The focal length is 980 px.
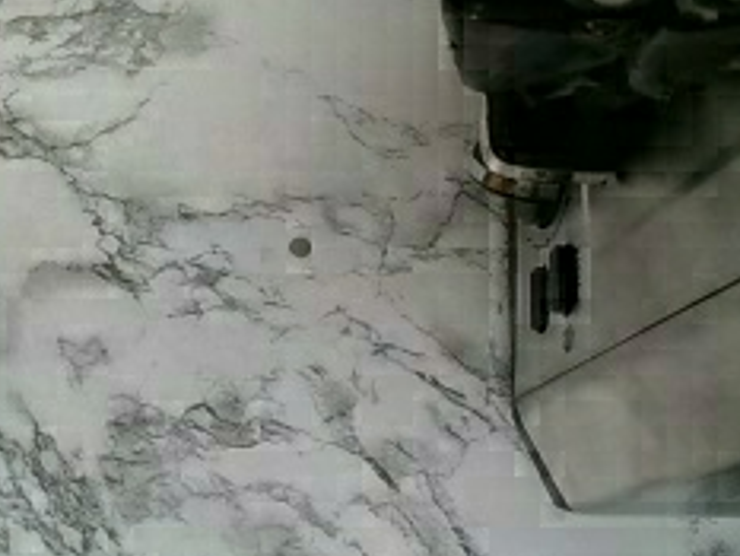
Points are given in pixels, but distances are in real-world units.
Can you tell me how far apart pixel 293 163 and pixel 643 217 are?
125mm

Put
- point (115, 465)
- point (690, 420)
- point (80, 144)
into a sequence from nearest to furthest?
1. point (690, 420)
2. point (115, 465)
3. point (80, 144)

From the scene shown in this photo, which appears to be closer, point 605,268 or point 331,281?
point 605,268

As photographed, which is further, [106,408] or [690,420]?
[106,408]

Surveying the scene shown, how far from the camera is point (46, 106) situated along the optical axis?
0.276 metres

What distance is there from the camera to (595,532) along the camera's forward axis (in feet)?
0.875

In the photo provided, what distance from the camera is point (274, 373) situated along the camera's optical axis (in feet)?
0.869

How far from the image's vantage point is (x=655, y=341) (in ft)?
0.586

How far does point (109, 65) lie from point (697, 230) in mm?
183

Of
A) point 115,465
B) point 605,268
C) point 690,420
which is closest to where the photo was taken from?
point 690,420

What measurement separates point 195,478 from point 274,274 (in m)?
0.059

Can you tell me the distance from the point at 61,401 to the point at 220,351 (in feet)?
0.138

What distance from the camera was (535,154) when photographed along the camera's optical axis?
207 mm

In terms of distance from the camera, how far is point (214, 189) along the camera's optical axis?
0.278m

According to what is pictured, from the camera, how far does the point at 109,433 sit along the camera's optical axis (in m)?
0.253

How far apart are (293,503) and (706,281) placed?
134 millimetres

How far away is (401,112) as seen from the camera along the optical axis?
29.4cm

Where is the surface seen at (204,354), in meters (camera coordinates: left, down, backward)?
(0.044, 0.020, -0.263)

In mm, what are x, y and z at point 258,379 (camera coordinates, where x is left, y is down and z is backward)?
(30, 27, -264)

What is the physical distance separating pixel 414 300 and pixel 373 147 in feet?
0.157

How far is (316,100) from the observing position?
291mm

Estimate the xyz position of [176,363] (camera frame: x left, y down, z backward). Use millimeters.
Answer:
(51, 23, -261)

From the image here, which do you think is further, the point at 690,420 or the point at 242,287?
the point at 242,287
